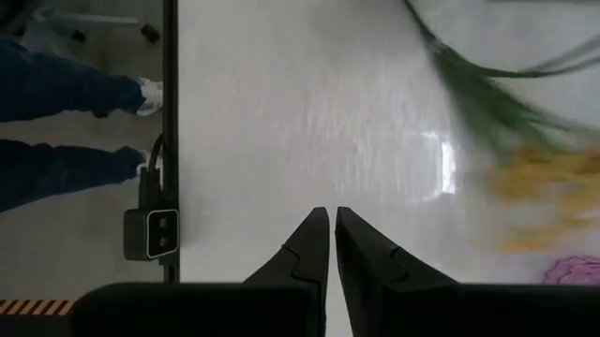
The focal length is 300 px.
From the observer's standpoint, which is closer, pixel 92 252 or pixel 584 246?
pixel 584 246

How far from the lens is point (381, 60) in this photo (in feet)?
0.981

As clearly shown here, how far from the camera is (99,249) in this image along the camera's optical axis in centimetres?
124.2

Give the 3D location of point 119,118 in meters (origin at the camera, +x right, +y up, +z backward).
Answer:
(-0.766, 0.219, -1.253)

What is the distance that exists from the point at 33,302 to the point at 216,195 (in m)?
1.528

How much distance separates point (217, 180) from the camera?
32.2 cm

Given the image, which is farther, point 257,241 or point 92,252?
point 92,252

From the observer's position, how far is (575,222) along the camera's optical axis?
0.869 feet

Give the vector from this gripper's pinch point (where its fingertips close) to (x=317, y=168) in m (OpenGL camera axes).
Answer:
(0.003, 0.021, -0.196)

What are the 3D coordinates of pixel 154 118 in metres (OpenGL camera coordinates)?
(-0.608, 0.214, -1.228)

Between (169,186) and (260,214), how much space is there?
0.101m

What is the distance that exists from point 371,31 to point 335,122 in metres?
0.098

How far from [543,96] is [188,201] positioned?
1.184 ft

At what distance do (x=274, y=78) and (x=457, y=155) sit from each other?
197 mm

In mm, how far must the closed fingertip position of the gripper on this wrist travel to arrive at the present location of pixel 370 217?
195

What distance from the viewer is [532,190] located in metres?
0.272

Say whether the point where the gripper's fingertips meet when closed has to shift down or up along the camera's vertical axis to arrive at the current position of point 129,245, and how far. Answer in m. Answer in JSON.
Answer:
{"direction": "down", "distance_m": 0.049}

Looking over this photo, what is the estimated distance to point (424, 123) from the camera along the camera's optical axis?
0.290 m

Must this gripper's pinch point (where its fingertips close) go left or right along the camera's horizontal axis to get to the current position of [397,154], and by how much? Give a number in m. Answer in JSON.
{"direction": "right", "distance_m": 0.080}

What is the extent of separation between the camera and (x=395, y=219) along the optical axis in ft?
0.955

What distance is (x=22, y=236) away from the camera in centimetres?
130.7

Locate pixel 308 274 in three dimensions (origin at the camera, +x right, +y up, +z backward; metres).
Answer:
(0.001, -0.021, -0.061)

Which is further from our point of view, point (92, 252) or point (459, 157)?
point (92, 252)

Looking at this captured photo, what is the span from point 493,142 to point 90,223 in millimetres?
1464

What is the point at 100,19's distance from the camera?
1174mm
